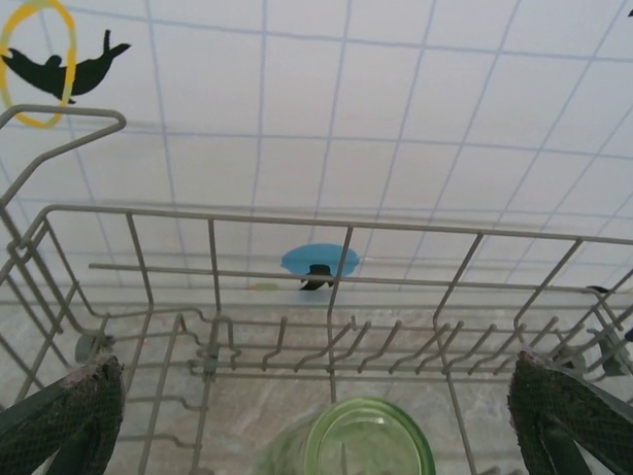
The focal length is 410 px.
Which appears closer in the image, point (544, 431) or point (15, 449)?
point (15, 449)

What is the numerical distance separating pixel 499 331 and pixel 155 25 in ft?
1.351

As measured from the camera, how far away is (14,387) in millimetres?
357

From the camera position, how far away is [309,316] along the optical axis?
453 mm

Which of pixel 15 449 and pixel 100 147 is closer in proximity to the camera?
pixel 15 449

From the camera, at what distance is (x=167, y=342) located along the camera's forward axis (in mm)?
405

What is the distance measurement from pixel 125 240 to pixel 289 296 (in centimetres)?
19.5

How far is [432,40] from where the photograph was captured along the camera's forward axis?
309 millimetres

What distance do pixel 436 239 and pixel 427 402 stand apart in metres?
0.176

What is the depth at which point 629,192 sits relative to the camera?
0.434m

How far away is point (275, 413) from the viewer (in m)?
0.369

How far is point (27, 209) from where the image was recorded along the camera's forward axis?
15.31 inches

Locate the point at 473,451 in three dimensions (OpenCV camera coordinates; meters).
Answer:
(0.143, 0.194, 0.364)

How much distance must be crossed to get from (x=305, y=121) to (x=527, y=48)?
186mm

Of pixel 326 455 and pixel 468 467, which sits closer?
pixel 326 455

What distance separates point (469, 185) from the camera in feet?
1.352

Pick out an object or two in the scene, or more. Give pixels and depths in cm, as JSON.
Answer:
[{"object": "green cup", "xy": [370, 444], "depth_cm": 18.8}]

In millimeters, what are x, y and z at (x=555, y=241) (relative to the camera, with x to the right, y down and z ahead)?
(285, 5, 481)
